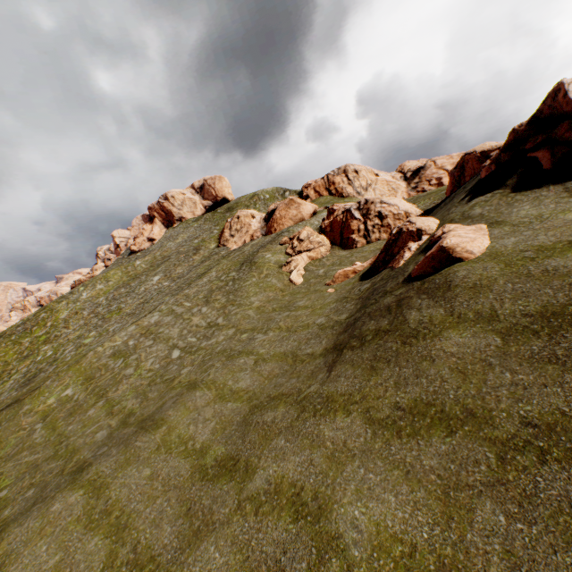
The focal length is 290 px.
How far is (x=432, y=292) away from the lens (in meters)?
11.6

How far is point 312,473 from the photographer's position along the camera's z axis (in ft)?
26.6

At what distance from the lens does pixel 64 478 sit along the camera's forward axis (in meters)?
13.4

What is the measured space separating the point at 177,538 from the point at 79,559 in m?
3.56

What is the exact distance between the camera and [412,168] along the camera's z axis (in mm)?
63375

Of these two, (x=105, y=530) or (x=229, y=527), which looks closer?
(x=229, y=527)

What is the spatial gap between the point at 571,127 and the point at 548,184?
3.69m

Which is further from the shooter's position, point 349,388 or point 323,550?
point 349,388

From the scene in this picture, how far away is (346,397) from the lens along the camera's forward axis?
392 inches

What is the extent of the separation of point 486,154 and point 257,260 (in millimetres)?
24903

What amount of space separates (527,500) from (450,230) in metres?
11.9

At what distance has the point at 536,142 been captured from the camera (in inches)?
635

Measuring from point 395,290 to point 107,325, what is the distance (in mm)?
41359

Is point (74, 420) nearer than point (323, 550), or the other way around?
point (323, 550)

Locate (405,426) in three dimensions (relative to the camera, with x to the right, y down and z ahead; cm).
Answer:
(333, 393, 799)

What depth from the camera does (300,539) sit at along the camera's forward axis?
6750 millimetres

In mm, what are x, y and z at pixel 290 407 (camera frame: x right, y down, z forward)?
(192, 4741, 11195)

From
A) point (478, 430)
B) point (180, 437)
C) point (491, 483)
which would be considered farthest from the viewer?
point (180, 437)

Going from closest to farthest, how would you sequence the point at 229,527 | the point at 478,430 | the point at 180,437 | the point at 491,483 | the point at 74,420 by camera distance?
1. the point at 491,483
2. the point at 478,430
3. the point at 229,527
4. the point at 180,437
5. the point at 74,420

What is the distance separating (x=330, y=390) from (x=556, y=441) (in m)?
6.23

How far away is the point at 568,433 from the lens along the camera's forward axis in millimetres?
5895

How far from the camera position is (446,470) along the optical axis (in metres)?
6.61

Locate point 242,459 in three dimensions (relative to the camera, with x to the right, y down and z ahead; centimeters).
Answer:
(-149, 599, 985)
